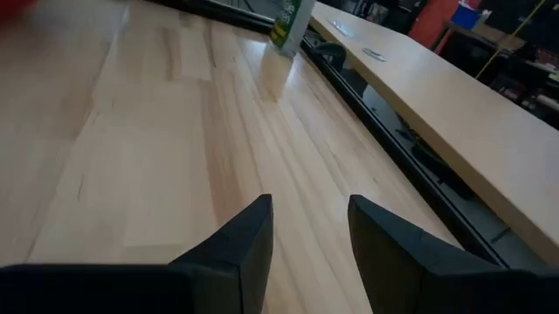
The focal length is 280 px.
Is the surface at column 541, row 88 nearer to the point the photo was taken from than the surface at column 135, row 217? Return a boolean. false
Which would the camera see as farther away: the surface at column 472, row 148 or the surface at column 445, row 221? the surface at column 472, row 148
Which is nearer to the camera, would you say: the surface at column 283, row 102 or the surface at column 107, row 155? the surface at column 107, row 155
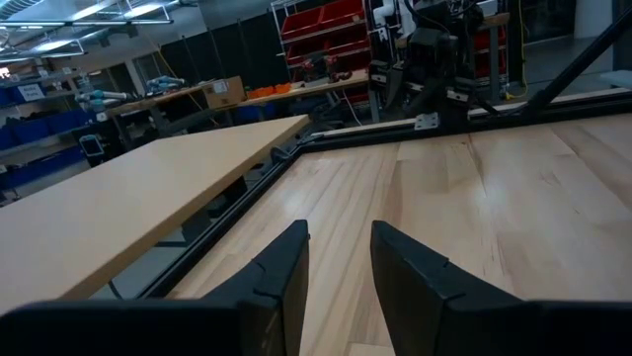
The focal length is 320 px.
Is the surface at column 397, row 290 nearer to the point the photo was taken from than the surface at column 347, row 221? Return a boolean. true
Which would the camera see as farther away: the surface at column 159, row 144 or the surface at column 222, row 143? the surface at column 159, row 144
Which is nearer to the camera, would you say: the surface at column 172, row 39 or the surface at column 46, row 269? the surface at column 46, row 269
